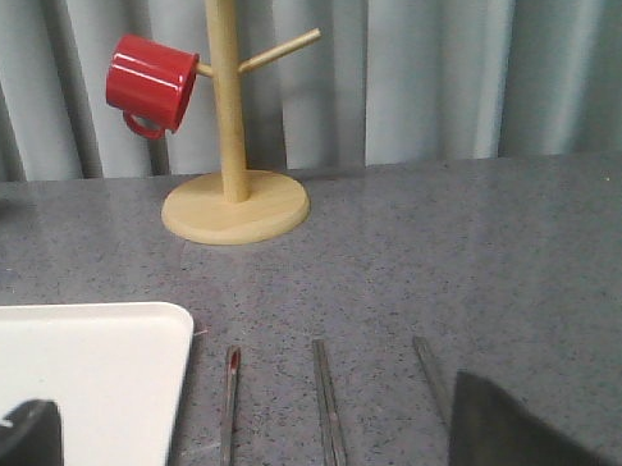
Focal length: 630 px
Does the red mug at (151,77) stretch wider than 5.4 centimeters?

Yes

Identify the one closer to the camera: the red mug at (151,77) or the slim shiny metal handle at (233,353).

The slim shiny metal handle

